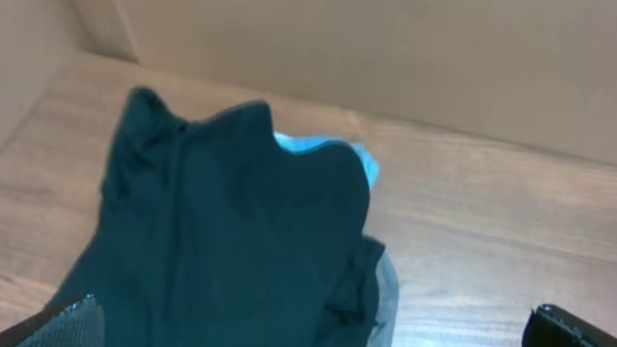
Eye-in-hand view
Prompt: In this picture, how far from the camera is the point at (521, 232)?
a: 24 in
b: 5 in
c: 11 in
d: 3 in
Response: a: 24 in

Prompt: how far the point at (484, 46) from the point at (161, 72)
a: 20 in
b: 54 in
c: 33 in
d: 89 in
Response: a: 20 in

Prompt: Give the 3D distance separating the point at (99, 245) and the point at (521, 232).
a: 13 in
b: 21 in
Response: b: 21 in

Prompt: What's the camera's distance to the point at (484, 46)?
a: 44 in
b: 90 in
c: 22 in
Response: c: 22 in

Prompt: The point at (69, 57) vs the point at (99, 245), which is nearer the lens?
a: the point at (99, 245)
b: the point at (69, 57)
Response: a: the point at (99, 245)

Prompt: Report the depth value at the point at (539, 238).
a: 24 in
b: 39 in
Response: a: 24 in

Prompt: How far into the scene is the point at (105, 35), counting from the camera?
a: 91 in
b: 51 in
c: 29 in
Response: c: 29 in

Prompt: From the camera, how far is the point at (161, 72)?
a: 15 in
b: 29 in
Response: b: 29 in

